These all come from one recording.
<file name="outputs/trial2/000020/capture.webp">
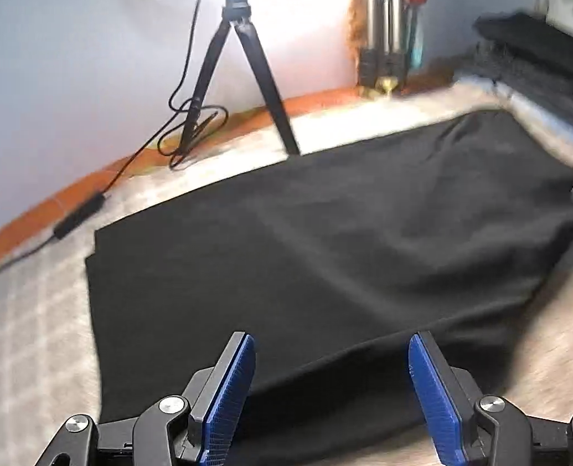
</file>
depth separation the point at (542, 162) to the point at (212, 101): 15.5 cm
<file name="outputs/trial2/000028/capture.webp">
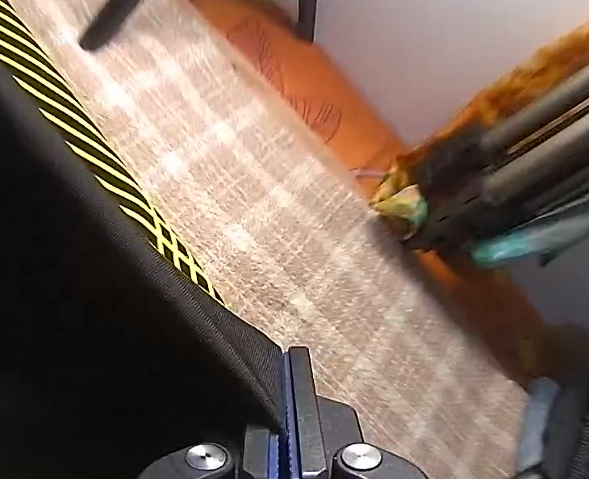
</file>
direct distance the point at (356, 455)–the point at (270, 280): 16.2 cm
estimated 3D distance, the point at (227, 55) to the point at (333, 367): 18.8 cm
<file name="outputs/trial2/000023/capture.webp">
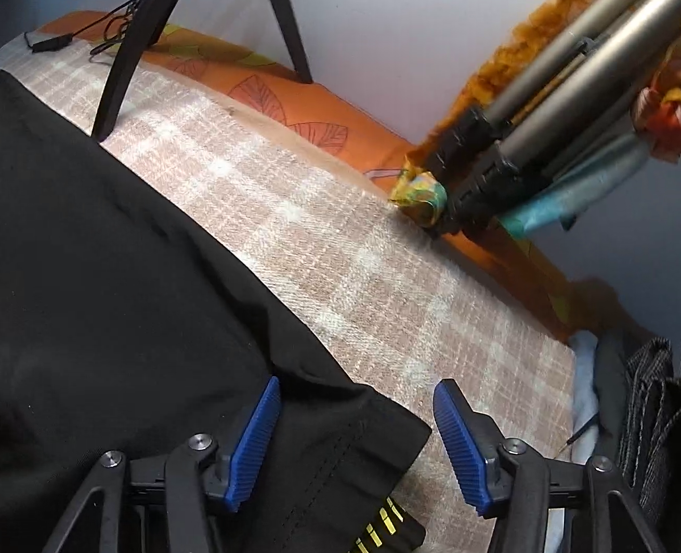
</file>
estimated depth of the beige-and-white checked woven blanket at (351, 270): 15.7 cm
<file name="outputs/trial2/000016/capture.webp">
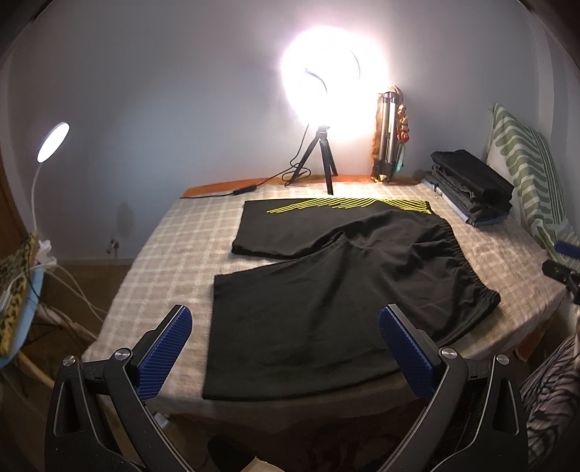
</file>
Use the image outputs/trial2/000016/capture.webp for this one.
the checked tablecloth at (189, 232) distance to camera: 47.5 cm
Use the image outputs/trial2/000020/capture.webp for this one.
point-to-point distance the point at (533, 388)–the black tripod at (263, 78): 34.2 cm
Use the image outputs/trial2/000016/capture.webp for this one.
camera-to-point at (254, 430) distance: 17.2 cm
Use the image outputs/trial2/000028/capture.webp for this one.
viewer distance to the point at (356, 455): 7.9 cm
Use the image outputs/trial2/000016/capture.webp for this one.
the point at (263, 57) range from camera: 47.8 cm
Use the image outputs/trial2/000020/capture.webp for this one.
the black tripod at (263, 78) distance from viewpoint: 31.8 cm
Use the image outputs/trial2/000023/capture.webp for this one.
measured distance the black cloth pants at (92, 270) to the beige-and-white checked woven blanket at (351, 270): 12.0 cm
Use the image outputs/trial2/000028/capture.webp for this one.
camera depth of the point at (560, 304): 35.1 cm
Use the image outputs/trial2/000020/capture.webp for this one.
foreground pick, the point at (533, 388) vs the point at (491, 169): the point at (533, 388)
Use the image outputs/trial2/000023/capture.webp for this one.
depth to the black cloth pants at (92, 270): 10.4 cm
